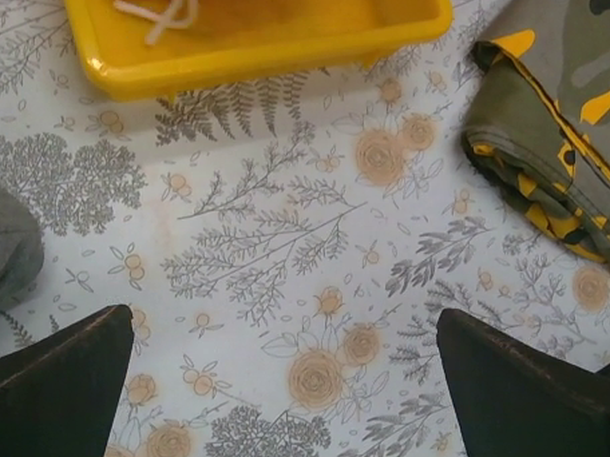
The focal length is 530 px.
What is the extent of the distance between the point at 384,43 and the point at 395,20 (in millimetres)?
69

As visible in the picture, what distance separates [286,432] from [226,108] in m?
0.227

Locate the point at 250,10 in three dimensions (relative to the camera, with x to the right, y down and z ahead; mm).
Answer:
(-40, -159, 390)

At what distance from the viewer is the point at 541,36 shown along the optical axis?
42.9 cm

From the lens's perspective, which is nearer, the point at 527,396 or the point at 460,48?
the point at 527,396

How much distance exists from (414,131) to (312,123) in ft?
0.278

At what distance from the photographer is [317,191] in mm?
384

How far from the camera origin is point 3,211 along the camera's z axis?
261 mm

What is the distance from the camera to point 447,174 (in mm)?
423

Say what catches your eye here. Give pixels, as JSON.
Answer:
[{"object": "yellow tray", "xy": [273, 44]}]

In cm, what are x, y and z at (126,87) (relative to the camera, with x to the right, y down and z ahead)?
(-10.1, -7.9, 29.6)

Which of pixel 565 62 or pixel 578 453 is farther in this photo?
pixel 565 62

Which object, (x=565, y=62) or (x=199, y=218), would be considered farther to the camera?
(x=565, y=62)

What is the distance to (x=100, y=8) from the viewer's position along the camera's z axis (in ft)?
1.155

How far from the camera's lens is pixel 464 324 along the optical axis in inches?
5.16

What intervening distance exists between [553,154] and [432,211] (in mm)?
99

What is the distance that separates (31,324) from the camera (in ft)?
1.009

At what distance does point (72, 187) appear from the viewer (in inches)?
12.96
